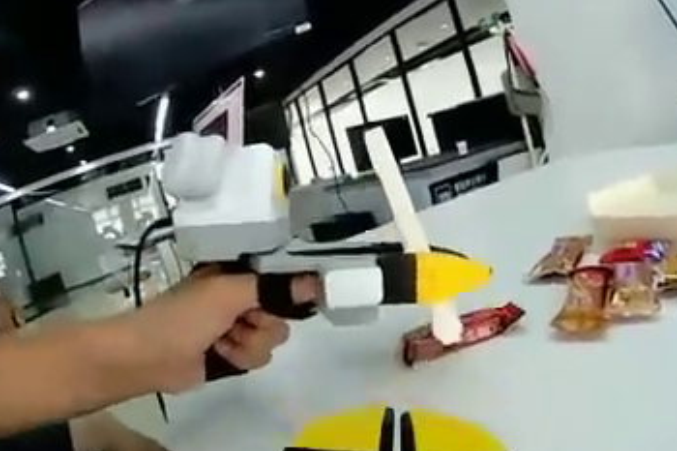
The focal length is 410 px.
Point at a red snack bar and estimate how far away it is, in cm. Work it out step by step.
Position in the image: (484, 324)
Opposite edges: (401, 351), (523, 313)
Size in the image = √((523 - 401)² + (351 - 313)²) = 128 px
Actual size ≈ 8.5 cm
Distance from the camera = focal length · actual size / size in the image = 410 · 8.5 / 128 = 27.2 cm
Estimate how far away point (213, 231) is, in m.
0.207
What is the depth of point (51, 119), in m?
3.318
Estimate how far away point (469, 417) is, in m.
0.187
